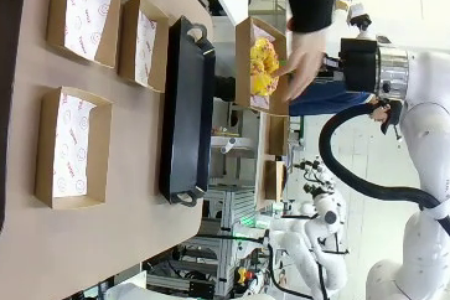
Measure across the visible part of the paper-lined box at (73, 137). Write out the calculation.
True size ≈ 15.7 cm
Opposite edges: (68, 208), (78, 90)
Apparent size = sqrt((78 - 68)^2 + (208 - 90)^2) = 118 px
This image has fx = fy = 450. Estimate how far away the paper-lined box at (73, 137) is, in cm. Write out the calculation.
Distance = focal length * true size / apparent size = 450 * 15.7 / 118 = 59.9 cm
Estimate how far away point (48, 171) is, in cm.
52.3
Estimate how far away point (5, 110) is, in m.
0.422
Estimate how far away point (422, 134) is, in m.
0.608
